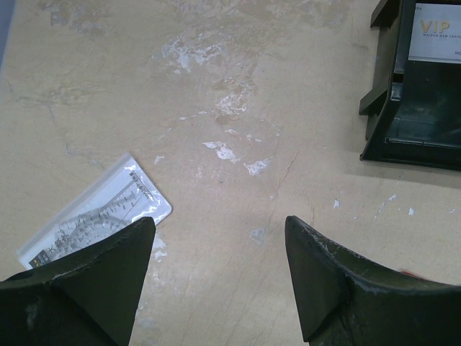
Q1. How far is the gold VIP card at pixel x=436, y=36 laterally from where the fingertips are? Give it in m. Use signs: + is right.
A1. 0.206

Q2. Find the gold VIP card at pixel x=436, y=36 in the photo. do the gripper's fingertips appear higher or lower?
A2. lower

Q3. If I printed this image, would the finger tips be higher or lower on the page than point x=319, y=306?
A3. higher

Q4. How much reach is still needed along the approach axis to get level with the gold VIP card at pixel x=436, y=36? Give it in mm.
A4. 199

